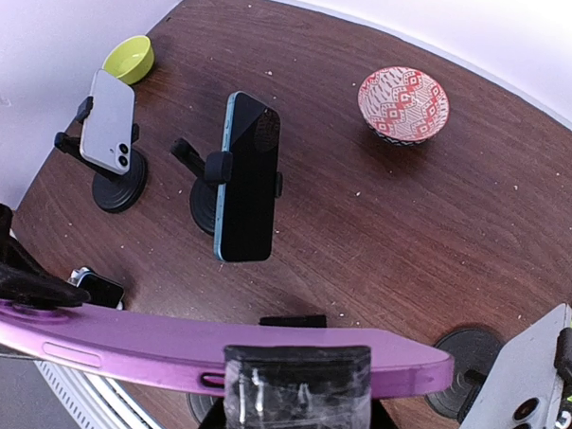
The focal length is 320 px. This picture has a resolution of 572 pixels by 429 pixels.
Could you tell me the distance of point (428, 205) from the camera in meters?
0.379

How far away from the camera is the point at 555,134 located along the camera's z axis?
1.204 feet

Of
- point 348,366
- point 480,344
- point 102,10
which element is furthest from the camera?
point 102,10

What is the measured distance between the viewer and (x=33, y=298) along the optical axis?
3.08 inches

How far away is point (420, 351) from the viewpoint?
3.30 inches

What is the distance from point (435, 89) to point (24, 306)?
1.476 ft

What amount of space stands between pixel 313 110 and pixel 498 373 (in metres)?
0.400

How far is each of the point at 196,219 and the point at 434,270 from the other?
0.311 meters

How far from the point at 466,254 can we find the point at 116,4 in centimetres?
82.3

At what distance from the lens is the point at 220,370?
0.206 ft

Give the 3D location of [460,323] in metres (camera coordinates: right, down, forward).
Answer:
(0.208, 0.130, 0.329)

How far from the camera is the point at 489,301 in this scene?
0.328 m

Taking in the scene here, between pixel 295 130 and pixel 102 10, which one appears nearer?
pixel 295 130

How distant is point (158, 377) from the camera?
6.1cm

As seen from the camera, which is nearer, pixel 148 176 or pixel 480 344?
pixel 480 344

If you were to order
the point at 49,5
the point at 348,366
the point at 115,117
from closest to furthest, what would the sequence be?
the point at 348,366 < the point at 115,117 < the point at 49,5

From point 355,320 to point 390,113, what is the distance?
28.0 centimetres

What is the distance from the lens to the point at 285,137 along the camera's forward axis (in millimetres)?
447

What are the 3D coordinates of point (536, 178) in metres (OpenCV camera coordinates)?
(0.354, -0.051, 0.357)

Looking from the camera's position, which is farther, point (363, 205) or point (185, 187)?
point (185, 187)

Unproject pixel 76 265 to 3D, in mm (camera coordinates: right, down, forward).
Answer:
(-352, 86, 455)

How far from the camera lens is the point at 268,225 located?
30.0cm

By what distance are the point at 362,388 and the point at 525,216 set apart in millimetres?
425
